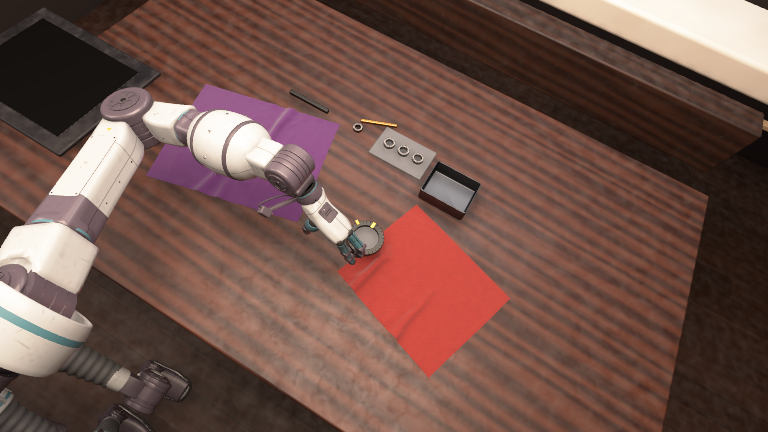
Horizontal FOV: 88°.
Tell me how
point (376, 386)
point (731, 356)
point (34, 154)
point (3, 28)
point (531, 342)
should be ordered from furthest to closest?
point (3, 28)
point (731, 356)
point (34, 154)
point (531, 342)
point (376, 386)

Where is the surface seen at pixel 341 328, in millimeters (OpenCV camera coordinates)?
(-115, 306, 1092)

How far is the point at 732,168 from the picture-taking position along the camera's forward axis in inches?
98.59

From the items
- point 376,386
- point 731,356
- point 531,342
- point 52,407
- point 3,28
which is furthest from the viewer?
point 3,28

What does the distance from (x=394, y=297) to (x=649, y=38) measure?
1230 mm

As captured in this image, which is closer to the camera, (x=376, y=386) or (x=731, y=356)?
(x=376, y=386)

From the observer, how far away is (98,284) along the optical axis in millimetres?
1780

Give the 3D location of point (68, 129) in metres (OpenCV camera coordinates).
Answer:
(-0.979, -0.269, 1.249)

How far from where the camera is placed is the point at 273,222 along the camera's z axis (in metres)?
1.206

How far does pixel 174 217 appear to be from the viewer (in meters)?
1.178

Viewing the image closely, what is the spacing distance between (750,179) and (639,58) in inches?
70.37

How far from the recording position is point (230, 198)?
4.014 feet

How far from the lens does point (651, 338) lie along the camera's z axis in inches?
46.41

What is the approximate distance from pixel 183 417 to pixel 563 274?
1525mm

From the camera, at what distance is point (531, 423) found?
3.415 feet

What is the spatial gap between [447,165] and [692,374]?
65.41 inches

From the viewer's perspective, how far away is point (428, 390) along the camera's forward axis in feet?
3.439

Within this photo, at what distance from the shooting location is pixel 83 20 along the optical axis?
8.014 ft

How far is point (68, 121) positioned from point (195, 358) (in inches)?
39.91

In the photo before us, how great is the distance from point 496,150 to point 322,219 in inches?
30.78

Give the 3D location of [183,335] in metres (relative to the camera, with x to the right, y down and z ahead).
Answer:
(-0.861, 0.513, 1.727)

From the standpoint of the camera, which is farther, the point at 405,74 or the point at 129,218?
the point at 405,74

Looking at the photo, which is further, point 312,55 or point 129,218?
point 312,55
